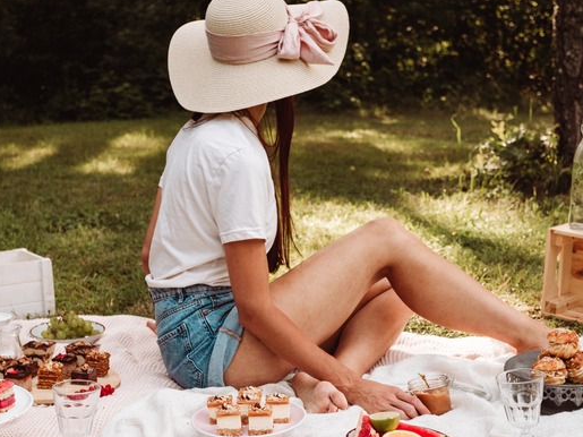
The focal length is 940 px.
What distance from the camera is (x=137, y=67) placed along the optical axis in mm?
12071

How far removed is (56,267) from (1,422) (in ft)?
9.32

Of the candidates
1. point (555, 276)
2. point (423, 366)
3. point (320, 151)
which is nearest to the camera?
point (423, 366)

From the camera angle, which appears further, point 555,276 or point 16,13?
point 16,13

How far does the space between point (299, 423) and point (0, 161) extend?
248 inches

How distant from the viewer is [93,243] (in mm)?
5667

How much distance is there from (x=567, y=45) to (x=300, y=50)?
12.3 feet

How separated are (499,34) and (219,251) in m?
9.84

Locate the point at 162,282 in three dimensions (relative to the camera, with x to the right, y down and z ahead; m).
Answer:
(-0.43, 0.21, 3.13)

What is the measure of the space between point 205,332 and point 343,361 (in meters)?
0.55

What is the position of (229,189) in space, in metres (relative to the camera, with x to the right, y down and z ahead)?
(-0.19, -0.09, 2.93)

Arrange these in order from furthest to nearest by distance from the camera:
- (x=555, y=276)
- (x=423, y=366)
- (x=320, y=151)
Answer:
(x=320, y=151), (x=555, y=276), (x=423, y=366)

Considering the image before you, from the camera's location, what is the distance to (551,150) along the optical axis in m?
6.69

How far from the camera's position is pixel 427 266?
10.7 feet

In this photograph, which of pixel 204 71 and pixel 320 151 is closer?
pixel 204 71

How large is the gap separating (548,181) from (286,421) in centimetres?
431

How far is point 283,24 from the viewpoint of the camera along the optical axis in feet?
10.3

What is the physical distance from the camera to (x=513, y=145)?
22.4 ft

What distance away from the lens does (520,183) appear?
6.77m

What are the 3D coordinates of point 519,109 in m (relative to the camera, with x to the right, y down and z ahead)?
(2.74, -1.32, 11.33)

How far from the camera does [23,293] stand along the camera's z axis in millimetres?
4311

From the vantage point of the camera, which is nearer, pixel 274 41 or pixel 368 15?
pixel 274 41

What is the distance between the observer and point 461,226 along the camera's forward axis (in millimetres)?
5774
